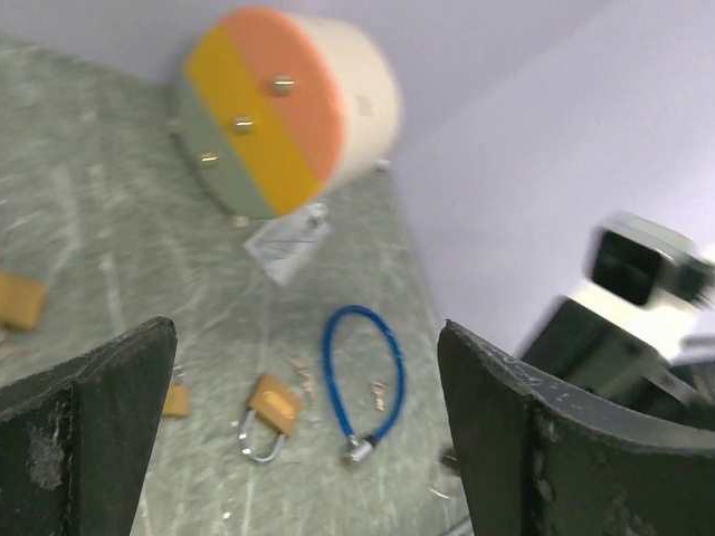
Prompt: To avoid crossing, the arm entering from the image's right edge should take which object, the small padlock near (275,404) or the brass padlock near (5,296)?
Response: The small padlock.

Prompt: Starting at the small padlock near (275,404) in the picture, which direction, left or right, leads horizontally to the brass padlock near (5,296)?
Response: Left.

